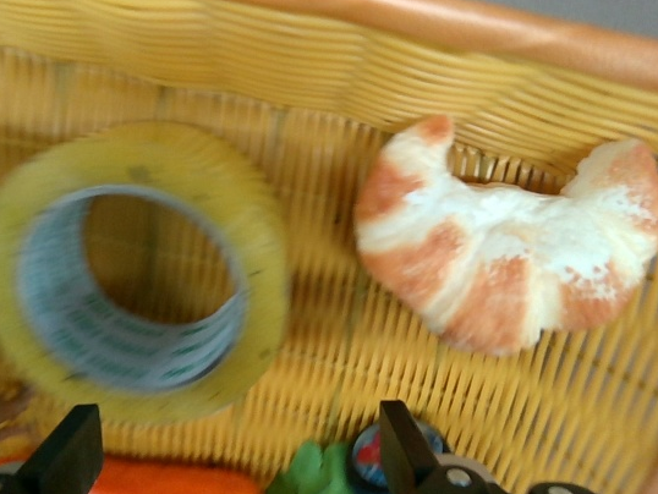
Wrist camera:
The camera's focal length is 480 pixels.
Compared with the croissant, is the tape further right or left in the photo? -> left
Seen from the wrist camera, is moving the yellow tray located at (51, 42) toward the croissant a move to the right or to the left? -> right
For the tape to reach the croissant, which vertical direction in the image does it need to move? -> up
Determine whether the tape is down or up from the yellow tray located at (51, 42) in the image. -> down
